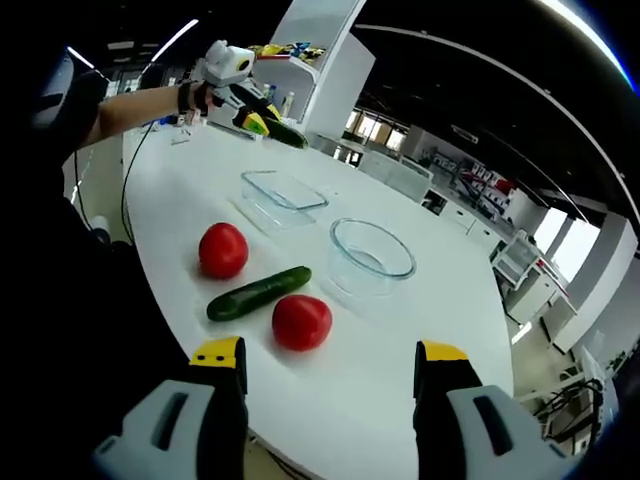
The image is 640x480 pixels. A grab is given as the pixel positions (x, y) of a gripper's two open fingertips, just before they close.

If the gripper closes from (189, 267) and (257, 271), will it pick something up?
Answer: No

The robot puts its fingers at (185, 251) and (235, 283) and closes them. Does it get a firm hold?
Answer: No

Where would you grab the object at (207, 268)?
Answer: [[191, 250], [255, 254]]

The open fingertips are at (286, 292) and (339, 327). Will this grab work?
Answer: No

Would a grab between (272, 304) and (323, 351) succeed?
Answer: Yes

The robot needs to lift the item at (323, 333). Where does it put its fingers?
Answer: [[261, 321], [336, 326]]

